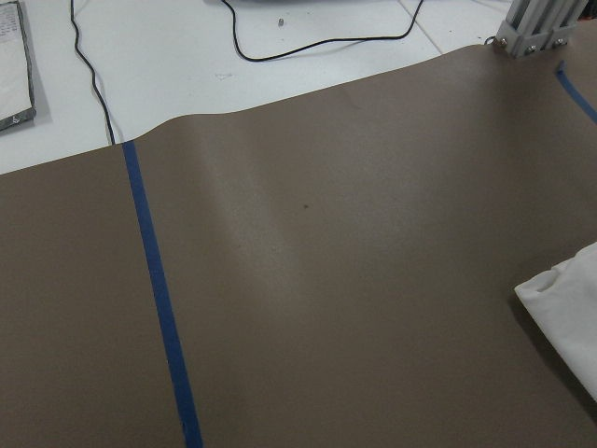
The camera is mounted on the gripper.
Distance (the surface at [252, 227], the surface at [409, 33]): 0.439m
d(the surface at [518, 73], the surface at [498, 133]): 0.084m
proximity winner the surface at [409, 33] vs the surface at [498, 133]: the surface at [498, 133]
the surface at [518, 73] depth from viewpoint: 0.416m
